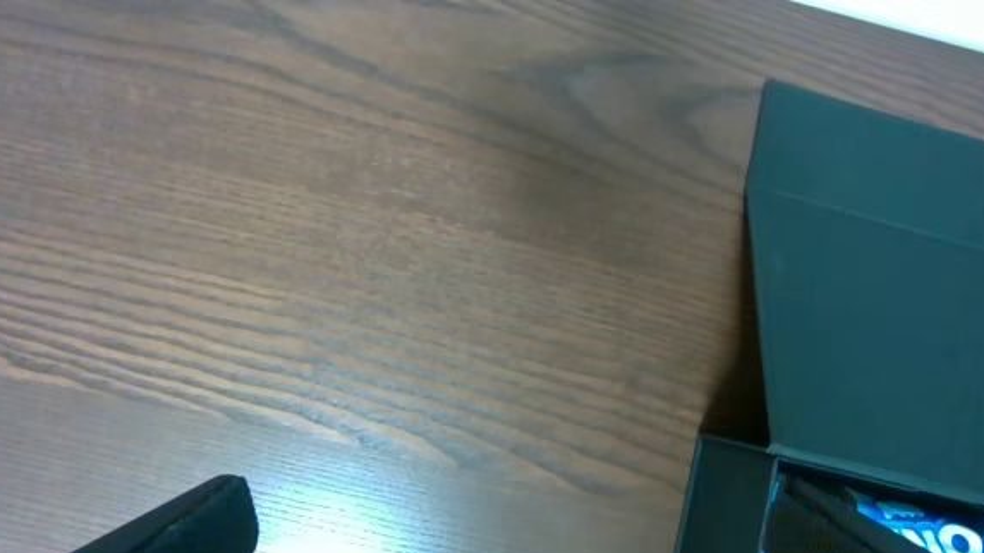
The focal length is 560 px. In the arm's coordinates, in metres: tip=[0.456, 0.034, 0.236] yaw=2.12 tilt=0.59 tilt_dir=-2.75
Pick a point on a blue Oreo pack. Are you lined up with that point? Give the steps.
Blue Oreo pack: pixel (965, 540)
Spot straight below the gripper: (460, 416)
Error right in the image ≈ 0.283 m
Error up in the image ≈ -0.065 m
Image right, in the arm's axes = (cos(yaw), sin(yaw)) = (cos(2.12), sin(2.12)) = (-0.522, 0.853)
Image up, in the arm's axes = (-sin(yaw), cos(yaw)) = (-0.853, -0.522)
Move = error right × image right + error up × image up = 0.283 × (-0.522, 0.853) + (-0.065) × (-0.853, -0.522) = (-0.092, 0.275) m
Target = tip + move = (0.456, 0.034) + (-0.092, 0.275) = (0.364, 0.309) m
Length of the move = √((-0.092)² + 0.275²) = 0.290 m
Lined up (within 0.02 m)? 0.290 ≥ 0.02, so no
